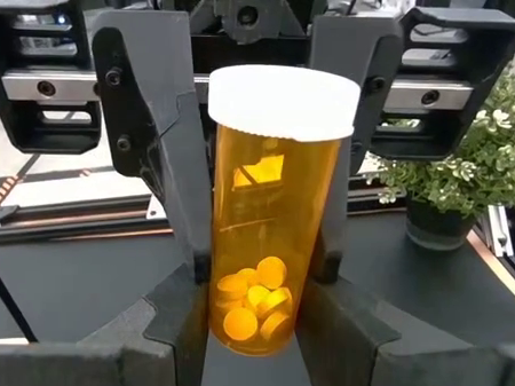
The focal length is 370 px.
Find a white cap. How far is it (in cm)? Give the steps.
Location: (286, 102)
Edge pixels: (210, 90), (354, 113)
Size in the image = √((354 − 210)² + (113 − 90)²) = 146 px
Actual size ≈ 2.9 cm
Distance from the camera = focal length × actual size ÷ size in the image = 370 × 2.9 ÷ 146 = 7.3 cm
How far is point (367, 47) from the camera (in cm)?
11.3
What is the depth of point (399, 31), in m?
0.114
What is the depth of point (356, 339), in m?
0.063
